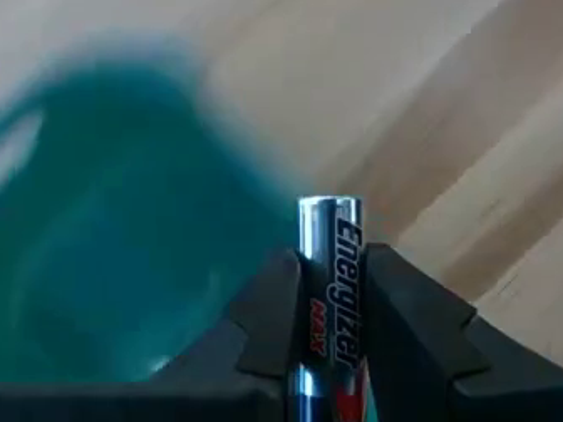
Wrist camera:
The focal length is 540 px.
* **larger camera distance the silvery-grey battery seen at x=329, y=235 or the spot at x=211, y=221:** spot at x=211, y=221
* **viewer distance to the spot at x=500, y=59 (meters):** 0.229
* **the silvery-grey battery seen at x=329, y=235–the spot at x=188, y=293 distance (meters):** 0.151
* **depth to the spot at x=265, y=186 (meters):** 0.232
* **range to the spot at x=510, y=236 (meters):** 0.235
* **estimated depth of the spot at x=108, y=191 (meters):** 0.232
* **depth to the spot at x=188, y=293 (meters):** 0.235
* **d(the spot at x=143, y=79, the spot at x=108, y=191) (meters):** 0.050
